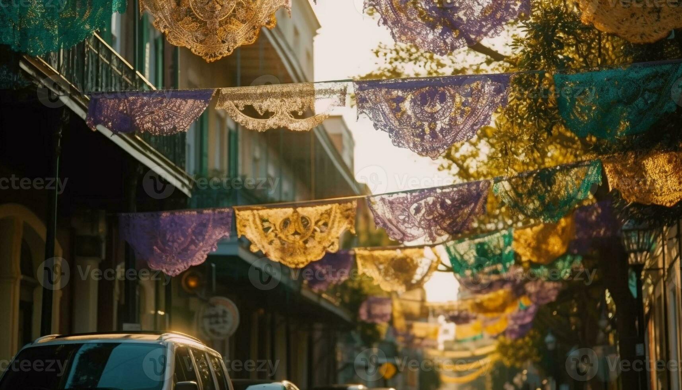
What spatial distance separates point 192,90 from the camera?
10266mm

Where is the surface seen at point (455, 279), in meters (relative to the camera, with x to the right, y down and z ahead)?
(2.55, 1.88, 22.27)

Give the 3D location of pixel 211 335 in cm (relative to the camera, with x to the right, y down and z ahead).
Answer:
(-241, 262, 1872)

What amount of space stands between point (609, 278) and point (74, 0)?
9716 millimetres

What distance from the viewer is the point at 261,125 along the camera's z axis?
408 inches

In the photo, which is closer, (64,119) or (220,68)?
(64,119)

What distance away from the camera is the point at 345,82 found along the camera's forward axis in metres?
9.91

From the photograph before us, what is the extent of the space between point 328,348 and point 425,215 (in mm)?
29058

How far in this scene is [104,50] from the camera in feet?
46.0

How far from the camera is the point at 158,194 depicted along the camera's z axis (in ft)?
58.2

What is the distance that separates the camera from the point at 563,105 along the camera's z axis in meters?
9.73

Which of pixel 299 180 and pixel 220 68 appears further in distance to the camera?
pixel 299 180

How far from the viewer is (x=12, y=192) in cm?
1411

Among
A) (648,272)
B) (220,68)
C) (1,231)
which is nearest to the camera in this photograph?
(1,231)

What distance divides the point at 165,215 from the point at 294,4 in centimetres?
2385

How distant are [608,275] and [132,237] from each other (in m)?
7.36

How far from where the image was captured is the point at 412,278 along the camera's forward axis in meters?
18.6

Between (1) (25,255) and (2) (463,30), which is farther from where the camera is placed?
(1) (25,255)

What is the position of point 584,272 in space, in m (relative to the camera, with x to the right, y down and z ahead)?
(5.64, 1.78, 23.19)

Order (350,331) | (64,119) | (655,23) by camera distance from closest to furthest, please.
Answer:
(655,23)
(64,119)
(350,331)

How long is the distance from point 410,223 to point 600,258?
4433 mm

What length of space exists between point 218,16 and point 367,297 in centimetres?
3067

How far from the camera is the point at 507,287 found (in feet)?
98.6
